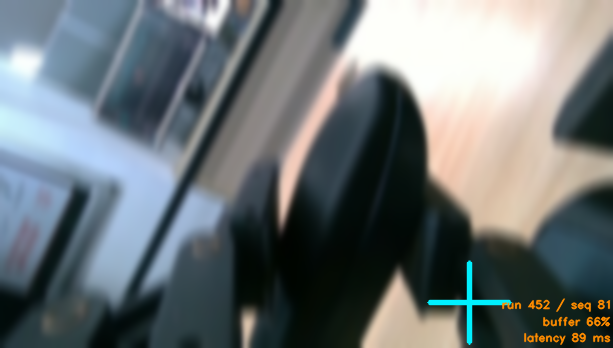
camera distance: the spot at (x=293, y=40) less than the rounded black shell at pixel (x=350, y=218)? No
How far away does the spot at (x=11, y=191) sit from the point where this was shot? I'd say 1.25 metres.
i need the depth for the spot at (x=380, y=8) Approximately 0.47 metres.
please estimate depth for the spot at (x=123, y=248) I'd say 1.41 metres.
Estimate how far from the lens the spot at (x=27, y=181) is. The camera is 1.26 metres from the spot at (x=27, y=181).
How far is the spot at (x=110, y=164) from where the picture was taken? 1.34 metres.
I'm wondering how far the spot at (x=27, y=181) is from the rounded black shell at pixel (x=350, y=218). About 1.59 metres, straight-line.
